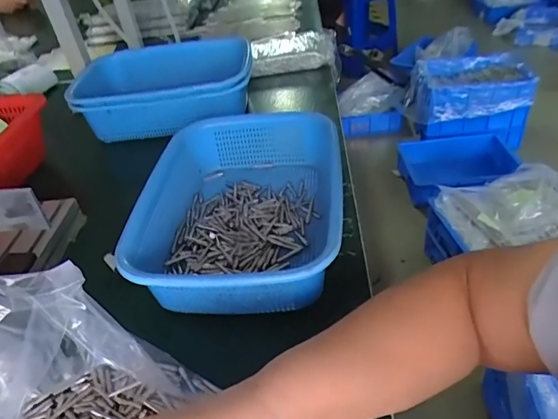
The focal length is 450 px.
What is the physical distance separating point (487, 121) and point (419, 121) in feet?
1.029

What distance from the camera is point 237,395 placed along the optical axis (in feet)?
0.859

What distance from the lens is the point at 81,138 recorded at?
74.1 cm

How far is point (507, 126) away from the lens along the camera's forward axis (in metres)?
1.756

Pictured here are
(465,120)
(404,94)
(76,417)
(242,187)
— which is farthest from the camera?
(404,94)

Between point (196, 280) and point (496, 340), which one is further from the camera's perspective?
point (196, 280)

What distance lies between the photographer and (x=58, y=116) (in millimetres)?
726

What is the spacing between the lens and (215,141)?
0.611 meters

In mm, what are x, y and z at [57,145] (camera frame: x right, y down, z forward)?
(-367, -106, 740)

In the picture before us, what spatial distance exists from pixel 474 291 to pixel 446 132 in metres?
1.657

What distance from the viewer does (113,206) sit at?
78.6 cm

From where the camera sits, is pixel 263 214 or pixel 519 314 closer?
pixel 519 314

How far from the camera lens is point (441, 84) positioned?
1.952 meters

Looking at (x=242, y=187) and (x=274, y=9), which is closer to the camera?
(x=242, y=187)

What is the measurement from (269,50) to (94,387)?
0.779m

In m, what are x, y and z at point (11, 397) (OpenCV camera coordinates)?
(-0.189, 0.132, 0.315)

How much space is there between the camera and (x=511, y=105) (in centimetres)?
165.6

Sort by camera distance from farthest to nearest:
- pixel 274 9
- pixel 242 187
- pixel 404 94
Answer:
pixel 404 94 → pixel 274 9 → pixel 242 187

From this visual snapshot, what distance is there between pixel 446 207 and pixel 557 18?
1275 mm

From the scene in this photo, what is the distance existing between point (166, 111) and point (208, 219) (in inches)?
10.18

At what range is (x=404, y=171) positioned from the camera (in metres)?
1.870

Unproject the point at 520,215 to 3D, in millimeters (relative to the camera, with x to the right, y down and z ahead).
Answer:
(646, 16, 1195)

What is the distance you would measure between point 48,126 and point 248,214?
416 mm
